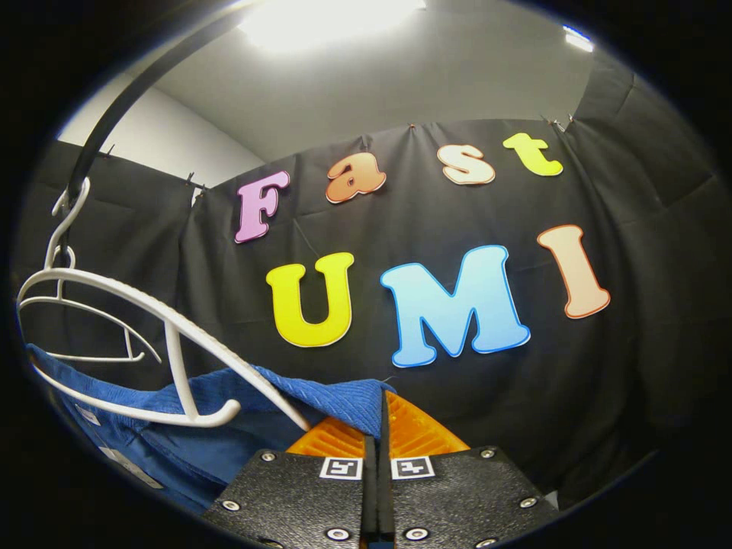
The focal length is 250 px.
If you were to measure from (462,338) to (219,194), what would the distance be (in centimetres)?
127.7

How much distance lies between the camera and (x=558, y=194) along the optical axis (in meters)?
0.56

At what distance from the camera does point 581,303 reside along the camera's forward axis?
18.06 inches

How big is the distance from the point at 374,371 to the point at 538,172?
89.1cm

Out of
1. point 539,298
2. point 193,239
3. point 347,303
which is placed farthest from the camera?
point 193,239

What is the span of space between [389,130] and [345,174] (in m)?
0.31

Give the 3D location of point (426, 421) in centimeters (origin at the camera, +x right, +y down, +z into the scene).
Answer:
(3.0, 8.4, 10.0)

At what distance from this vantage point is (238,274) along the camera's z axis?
0.84 metres

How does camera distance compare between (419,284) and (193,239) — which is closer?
(419,284)

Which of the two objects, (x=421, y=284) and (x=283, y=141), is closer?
(x=421, y=284)

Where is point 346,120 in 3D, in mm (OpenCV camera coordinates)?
(-213, -1729, 1954)

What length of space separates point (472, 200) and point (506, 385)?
0.60 metres

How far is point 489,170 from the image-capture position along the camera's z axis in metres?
0.67

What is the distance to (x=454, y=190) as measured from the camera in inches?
26.87

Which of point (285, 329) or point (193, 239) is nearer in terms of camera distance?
point (285, 329)

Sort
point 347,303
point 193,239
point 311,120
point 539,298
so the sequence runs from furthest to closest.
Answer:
point 311,120 → point 193,239 → point 347,303 → point 539,298

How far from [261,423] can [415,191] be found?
768mm

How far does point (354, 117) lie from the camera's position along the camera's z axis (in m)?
1.92

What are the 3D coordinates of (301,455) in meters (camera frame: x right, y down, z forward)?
(-0.026, 0.079, 0.067)

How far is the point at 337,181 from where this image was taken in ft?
2.78

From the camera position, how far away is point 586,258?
477 mm

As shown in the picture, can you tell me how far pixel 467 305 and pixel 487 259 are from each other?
149 mm

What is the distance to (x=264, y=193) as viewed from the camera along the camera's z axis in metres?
0.95
